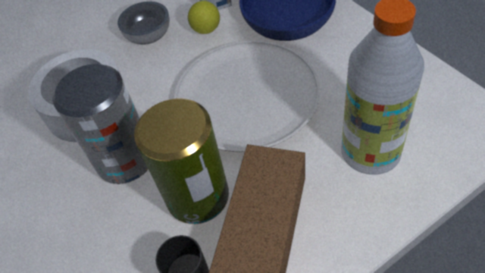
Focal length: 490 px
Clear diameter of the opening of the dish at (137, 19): 60 millimeters
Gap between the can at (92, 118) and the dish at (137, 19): 143 millimeters
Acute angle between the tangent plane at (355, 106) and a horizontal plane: 90 degrees
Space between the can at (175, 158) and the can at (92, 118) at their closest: 33 millimeters
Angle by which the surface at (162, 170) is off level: 90 degrees
